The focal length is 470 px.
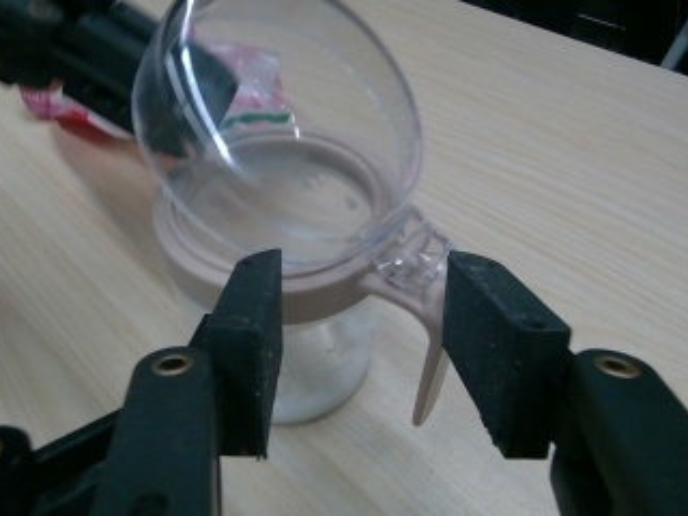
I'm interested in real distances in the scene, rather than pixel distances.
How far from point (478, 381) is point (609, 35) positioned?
7.502 ft

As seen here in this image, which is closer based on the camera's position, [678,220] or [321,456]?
[321,456]

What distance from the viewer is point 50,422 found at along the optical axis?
0.19m

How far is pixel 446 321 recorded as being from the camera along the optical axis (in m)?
0.10

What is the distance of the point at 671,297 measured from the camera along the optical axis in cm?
25.6

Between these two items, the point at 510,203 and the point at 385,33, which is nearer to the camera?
the point at 510,203

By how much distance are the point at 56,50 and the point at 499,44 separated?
0.43m

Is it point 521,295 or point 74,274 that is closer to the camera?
point 521,295

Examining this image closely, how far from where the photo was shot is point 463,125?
0.36 metres

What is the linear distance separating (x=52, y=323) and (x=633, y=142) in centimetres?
39.9

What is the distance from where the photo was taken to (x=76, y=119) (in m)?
0.32

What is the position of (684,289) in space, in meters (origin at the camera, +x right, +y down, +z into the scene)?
(0.185, 0.017, 0.261)

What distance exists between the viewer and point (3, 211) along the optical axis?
265 millimetres

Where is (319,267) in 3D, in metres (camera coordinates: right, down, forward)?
(-0.007, 0.003, 0.135)

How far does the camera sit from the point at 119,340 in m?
0.21

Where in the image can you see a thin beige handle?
(428,373)

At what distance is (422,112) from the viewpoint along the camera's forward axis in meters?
0.36

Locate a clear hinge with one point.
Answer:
(411, 261)

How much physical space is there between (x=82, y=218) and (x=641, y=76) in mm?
476
